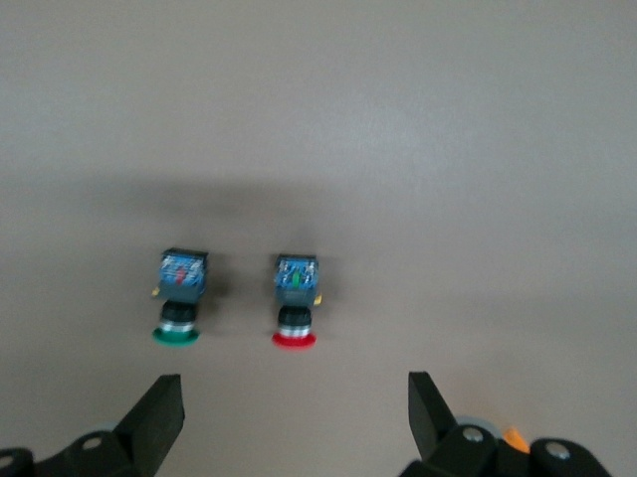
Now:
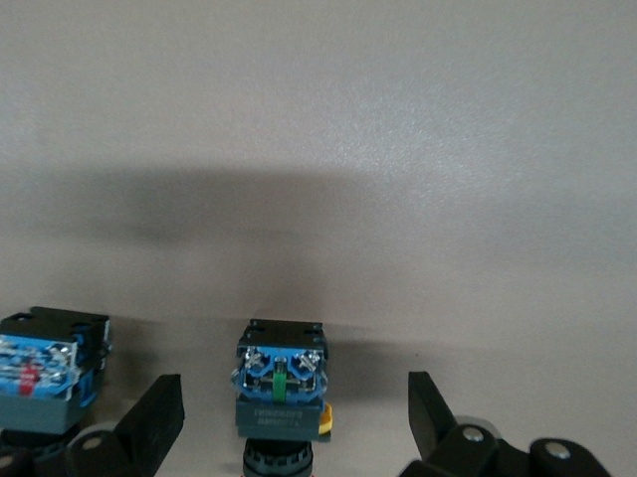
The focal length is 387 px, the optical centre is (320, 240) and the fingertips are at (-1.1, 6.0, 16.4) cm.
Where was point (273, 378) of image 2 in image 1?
[292, 276]
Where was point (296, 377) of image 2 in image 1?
[303, 276]
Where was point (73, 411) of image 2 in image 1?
[197, 295]
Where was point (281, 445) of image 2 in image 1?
[296, 309]
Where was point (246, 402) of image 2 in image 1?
[280, 288]
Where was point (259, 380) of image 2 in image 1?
[286, 277]
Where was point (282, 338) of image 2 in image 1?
[296, 258]
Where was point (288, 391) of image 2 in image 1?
[299, 282]
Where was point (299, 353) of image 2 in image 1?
[305, 264]
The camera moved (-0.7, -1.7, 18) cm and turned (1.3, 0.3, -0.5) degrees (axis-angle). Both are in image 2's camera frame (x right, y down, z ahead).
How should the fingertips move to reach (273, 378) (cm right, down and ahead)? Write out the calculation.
In image 1: (292, 276)
Lens distortion: small
Corrected for the turn = (292, 276) rotated by (-1.3, -0.3, 0.5) degrees = (290, 285)
Parallax in y = 285 - 378 = -93 px
Pixels from centre = 285 - 240 = 45 px
Depth = (focal length * move down - pixels from centre * move ahead) / parallax = (387 * (-1.7) - 45 * 18) / (-93) = (-657.9 - 810) / (-93) = -1467.9 / (-93) = 15.8 cm
Right of the camera = (x - centre x) * depth / focal length = (273 - 320) * 15.8 / 387 = -1.9 cm
Down from the camera = (y - centre y) * depth / focal length = (378 - 240) * 15.8 / 387 = 5.6 cm
From the fingertips = (right, down, depth) - fingertips = (-1.9, 5.6, 15.8) - (-1.1, 6.0, 16.4) = (-0.8, -0.4, -0.6) cm
Between the fingers? yes
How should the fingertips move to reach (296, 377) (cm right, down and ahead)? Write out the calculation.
In image 1: (303, 276)
Lens distortion: small
Corrected for the turn = (303, 276) rotated by (-1.3, -0.3, 0.5) degrees = (301, 285)
Parallax in y = 285 - 377 = -92 px
Pixels from centre = 285 - 240 = 45 px
Depth = (focal length * move down - pixels from centre * move ahead) / parallax = (387 * (-1.7) - 45 * 18) / (-92) = (-657.9 - 810) / (-92) = -1467.9 / (-92) = 16.0 cm
Right of the camera = (x - centre x) * depth / focal length = (296 - 320) * 16.0 / 387 = -1.0 cm
Down from the camera = (y - centre y) * depth / focal length = (377 - 240) * 16.0 / 387 = 5.7 cm
From the fingertips = (right, down, depth) - fingertips = (-1.0, 5.7, 16.0) - (-1.1, 6.0, 16.4) = (0.1, -0.3, -0.4) cm
Between the fingers? yes
